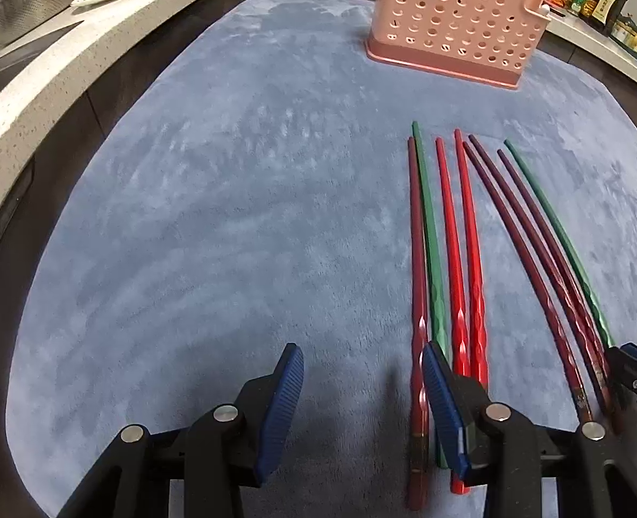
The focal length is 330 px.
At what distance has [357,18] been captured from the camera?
0.36 meters

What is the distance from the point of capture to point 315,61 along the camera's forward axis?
291 mm

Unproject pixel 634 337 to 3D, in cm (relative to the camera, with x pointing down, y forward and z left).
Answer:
(6.0, 15.8, -23.4)

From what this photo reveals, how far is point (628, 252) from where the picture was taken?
7.70 inches

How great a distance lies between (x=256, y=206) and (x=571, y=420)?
0.23m

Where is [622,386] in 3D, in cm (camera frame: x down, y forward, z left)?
(8.6, 13.7, -19.7)

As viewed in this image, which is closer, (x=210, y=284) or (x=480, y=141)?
(x=210, y=284)

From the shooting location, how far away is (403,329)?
0.16m

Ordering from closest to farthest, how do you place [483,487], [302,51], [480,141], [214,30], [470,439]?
[470,439] → [483,487] → [480,141] → [302,51] → [214,30]

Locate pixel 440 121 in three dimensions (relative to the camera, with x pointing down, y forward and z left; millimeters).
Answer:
(-119, 252, -102)

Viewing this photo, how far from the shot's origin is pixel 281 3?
1.276ft

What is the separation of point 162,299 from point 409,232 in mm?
148

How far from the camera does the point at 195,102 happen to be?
0.827 feet

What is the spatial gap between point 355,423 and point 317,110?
0.733 ft

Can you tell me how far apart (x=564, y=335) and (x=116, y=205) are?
0.30m

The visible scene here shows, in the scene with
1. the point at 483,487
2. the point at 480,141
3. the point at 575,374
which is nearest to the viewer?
the point at 483,487

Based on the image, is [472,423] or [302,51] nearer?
[472,423]

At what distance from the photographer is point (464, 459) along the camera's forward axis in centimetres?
6.0

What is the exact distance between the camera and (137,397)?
0.14m

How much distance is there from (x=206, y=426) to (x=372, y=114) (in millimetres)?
248

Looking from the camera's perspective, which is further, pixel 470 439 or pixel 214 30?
pixel 214 30

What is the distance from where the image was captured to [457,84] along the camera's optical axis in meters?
0.29

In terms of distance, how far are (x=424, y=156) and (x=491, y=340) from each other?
0.14 m
